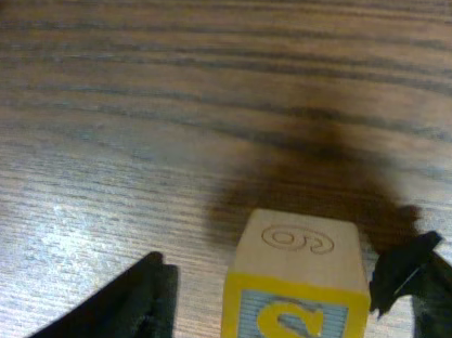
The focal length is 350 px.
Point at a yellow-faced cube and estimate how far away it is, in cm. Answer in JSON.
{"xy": [296, 299], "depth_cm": 7.2}
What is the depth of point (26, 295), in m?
0.125
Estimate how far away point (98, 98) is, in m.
0.101
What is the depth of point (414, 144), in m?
0.092
